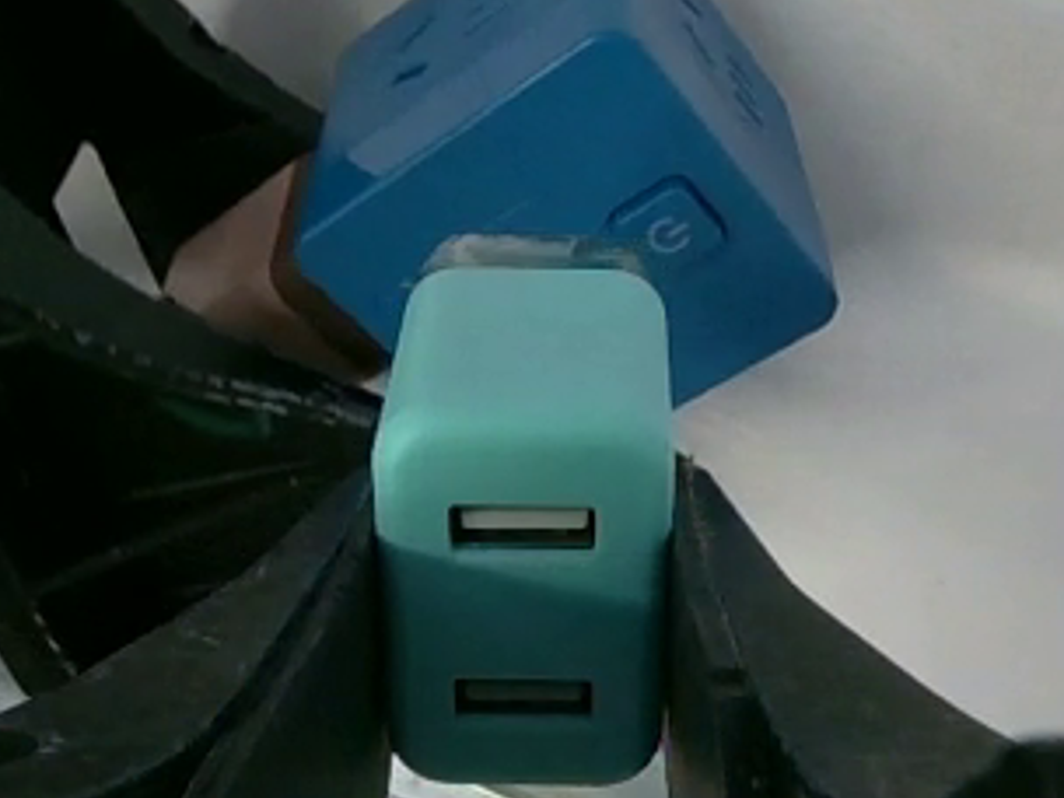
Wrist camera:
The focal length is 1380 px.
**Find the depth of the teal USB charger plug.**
117 mm

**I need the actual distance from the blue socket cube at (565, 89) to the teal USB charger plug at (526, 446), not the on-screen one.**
76 mm

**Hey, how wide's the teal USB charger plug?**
26 mm

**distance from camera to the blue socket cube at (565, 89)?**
181 mm

